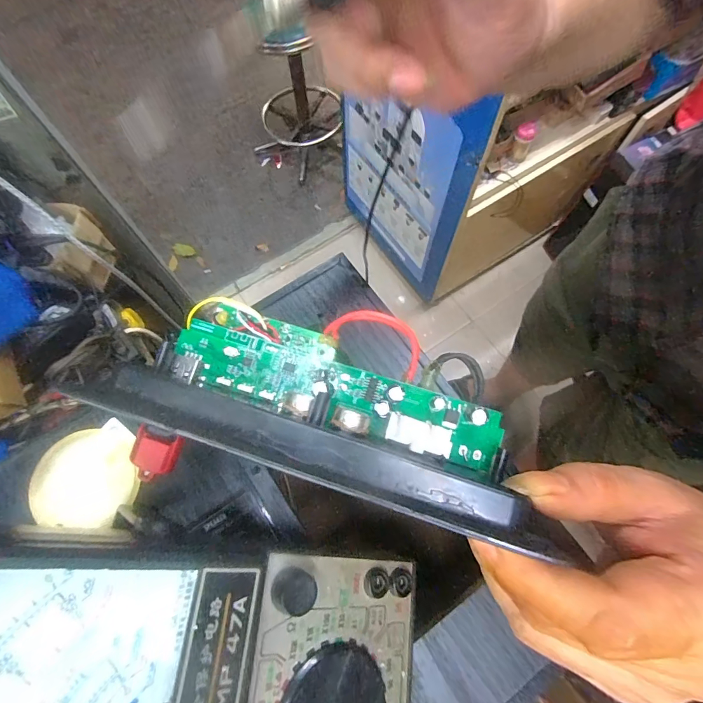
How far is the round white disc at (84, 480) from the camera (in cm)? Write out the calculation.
Opposite edges: (28, 482), (140, 482)
Actual size ~ 6.1 cm
Size in the image = 140 - 28 = 112 px
Focal length ~ 410 px
Depth = focal length * actual size / size in the image = 410 * 6.1 / 112 = 22.3 cm
